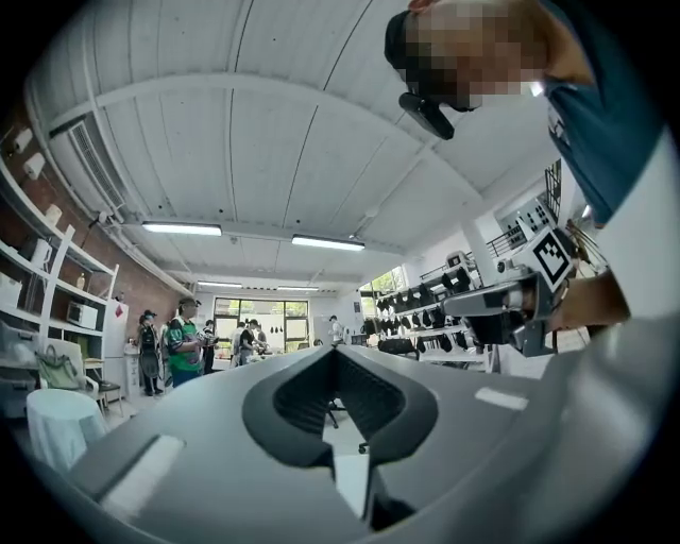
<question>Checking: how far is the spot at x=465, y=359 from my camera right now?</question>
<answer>5.4 feet</answer>
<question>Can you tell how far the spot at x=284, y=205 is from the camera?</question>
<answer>7.0 feet</answer>
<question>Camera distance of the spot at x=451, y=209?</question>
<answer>8.1 feet</answer>
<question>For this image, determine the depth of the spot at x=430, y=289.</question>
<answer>8.4 feet</answer>
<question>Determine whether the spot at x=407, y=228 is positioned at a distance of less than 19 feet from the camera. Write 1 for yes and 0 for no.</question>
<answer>1</answer>
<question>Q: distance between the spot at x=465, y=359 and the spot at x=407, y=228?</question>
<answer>8.1 feet</answer>
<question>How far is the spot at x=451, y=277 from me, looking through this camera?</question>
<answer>7.1 feet</answer>
